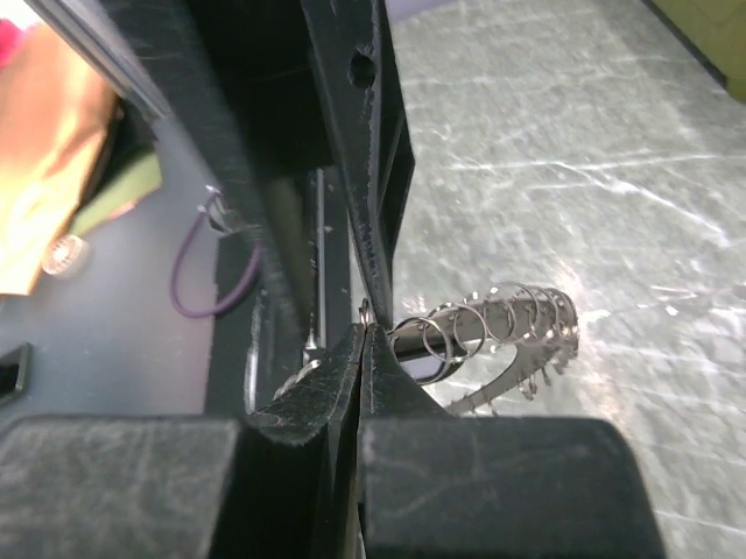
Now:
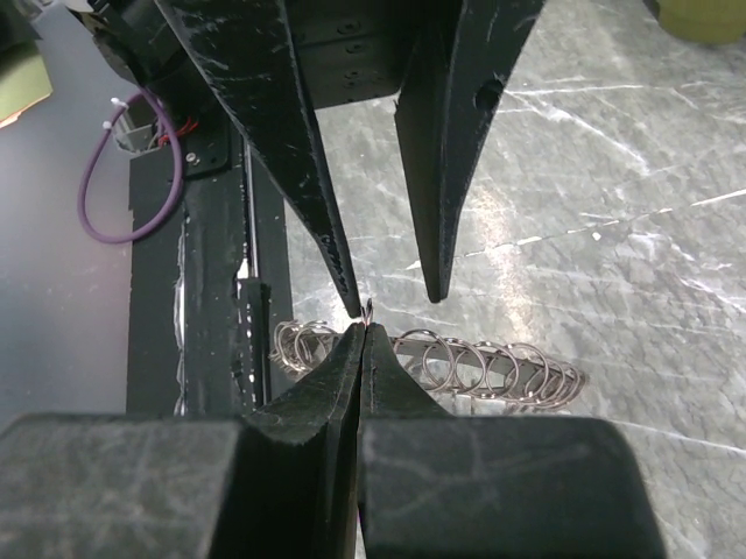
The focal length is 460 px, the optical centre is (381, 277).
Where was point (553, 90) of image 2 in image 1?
[617, 163]
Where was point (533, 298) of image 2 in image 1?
[602, 376]
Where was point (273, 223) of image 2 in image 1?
[339, 295]
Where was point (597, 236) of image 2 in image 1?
[672, 311]
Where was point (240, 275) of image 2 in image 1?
[308, 346]
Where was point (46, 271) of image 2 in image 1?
[140, 338]
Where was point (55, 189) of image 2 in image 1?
[155, 265]
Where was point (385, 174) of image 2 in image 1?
[447, 248]
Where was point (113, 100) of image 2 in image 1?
[209, 188]
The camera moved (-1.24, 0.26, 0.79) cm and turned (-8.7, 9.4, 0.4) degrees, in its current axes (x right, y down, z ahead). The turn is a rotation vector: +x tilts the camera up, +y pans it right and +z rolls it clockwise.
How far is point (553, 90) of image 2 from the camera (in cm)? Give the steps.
Same point in image 1: (617, 163)
Lens distortion: small
Without the rotation = (617, 163) rotated by (8.7, -9.4, -0.4) degrees = (536, 95)
Parallax in x = 536 - 553 = -17 px
Pixels from centre = 536 - 381 = 155 px
Depth = (focal length * move right - pixels from centre * move ahead) / parallax = (460 * (-1.24) - 155 * 0.79) / (-17) = (-570.4 - 122.45) / (-17) = -692.85 / (-17) = 40.8 cm
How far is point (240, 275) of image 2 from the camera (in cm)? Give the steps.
Same point in image 1: (308, 346)
Lens distortion: small
Without the rotation = (308, 346) rotated by (8.7, -9.4, -0.4) degrees = (229, 278)
Parallax in x = 229 - 240 = -11 px
Pixels from centre = 229 - 381 = -152 px
Depth = (focal length * move right - pixels from centre * move ahead) / parallax = (460 * (-1.24) - (-152) * 0.79) / (-11) = (-570.4 - (-120.08)) / (-11) = -450.32 / (-11) = 40.9 cm
